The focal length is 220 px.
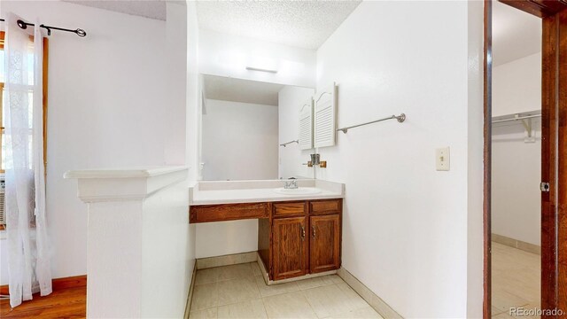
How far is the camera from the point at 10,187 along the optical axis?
158cm

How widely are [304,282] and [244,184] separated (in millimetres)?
1051

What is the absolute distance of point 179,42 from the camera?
1.42 metres

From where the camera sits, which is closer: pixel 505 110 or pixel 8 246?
pixel 505 110

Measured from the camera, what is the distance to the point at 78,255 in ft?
6.15

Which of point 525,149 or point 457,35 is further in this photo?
point 525,149

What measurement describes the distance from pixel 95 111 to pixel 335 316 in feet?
8.15

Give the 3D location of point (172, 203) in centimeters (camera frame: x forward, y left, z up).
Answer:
(101, 51, -20)

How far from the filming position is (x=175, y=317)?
110cm

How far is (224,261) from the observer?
7.33ft

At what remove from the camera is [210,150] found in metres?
2.19

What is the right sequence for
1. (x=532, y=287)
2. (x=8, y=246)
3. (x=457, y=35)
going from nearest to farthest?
(x=457, y=35) → (x=532, y=287) → (x=8, y=246)

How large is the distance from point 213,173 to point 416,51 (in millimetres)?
1882

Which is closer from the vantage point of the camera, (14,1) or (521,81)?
(521,81)

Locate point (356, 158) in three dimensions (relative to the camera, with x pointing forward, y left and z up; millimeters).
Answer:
(1821, -597, 11)

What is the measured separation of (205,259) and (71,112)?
1719 millimetres

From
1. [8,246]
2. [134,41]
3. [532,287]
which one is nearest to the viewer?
[532,287]

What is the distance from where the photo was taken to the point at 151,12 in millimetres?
1957

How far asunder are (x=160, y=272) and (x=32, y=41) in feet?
7.17

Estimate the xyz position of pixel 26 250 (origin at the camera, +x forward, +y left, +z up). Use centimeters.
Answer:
(162, 186, -66)

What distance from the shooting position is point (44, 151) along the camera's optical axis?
1763 mm

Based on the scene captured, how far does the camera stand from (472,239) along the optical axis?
105 centimetres

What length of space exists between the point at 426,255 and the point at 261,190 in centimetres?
146
